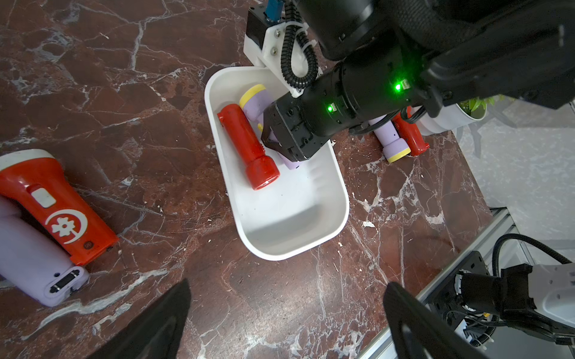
Prompt: To crop this photo so the plain red cylindrical flashlight near x=249, y=146 is cut out but the emblem-marked red flashlight near x=53, y=211 stays in, which side should be trimmed: left or right?
Response: Right

Prompt: For a viewer looking at a mirror reflection of this photo, which item sits on the left-hand side, the emblem-marked red flashlight near x=53, y=211 or the plain red cylindrical flashlight near x=249, y=146?
Response: The plain red cylindrical flashlight

